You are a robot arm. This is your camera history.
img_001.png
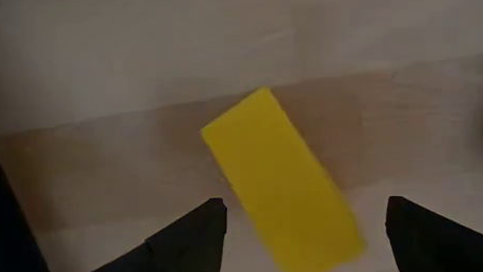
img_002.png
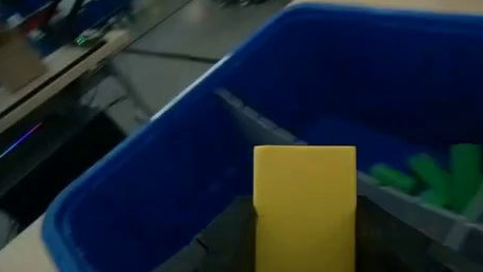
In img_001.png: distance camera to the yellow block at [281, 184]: 0.116 meters.
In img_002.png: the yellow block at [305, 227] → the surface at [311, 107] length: 0.505 meters.
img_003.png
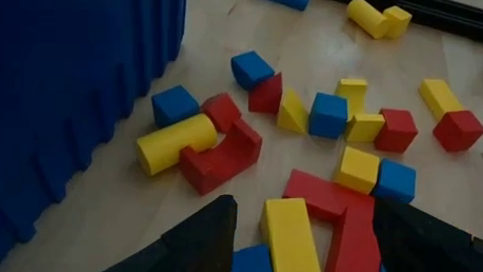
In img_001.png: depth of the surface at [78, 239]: 0.151 meters.
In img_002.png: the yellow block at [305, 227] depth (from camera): 0.092 meters.
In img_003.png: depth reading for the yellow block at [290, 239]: 0.223 meters.
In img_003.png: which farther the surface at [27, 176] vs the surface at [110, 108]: The surface at [110, 108].
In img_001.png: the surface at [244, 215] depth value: 0.140 meters.
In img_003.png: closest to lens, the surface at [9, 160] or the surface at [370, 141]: The surface at [9, 160].
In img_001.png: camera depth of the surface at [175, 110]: 0.129 meters.
